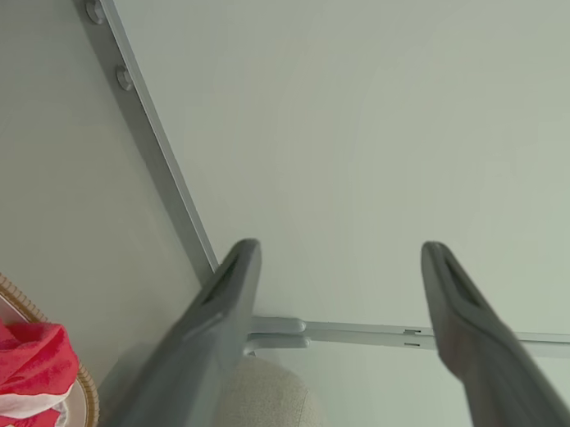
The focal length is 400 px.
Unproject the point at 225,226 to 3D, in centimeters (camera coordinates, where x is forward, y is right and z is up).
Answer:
(79.2, -11.3, -2.5)

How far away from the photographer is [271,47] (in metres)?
0.561

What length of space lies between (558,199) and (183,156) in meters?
0.615

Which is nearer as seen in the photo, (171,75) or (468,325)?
(468,325)

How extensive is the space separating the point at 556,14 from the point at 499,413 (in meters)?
0.542

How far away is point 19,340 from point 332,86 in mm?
468

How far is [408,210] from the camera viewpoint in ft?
2.177

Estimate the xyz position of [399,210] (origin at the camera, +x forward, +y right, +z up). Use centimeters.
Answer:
(66.9, 19.7, 0.6)

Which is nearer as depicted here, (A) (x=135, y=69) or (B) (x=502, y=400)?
(B) (x=502, y=400)

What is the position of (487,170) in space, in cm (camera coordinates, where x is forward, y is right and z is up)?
(57.9, 30.8, 6.6)

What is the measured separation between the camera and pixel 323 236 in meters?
0.746

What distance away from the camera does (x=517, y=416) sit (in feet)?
0.181

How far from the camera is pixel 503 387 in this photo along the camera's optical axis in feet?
0.196

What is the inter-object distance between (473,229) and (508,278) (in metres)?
0.137

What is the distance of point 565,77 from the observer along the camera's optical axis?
470mm

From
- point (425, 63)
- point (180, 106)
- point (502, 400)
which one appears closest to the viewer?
point (502, 400)

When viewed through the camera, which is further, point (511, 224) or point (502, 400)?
point (511, 224)

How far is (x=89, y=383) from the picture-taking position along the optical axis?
440 millimetres

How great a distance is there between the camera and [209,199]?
75.9 centimetres

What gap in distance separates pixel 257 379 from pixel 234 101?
1.408 ft

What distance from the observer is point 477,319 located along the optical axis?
0.232 ft

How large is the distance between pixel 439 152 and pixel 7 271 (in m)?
0.602

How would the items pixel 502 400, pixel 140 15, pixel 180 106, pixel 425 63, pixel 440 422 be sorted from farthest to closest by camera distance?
pixel 440 422 → pixel 180 106 → pixel 140 15 → pixel 425 63 → pixel 502 400
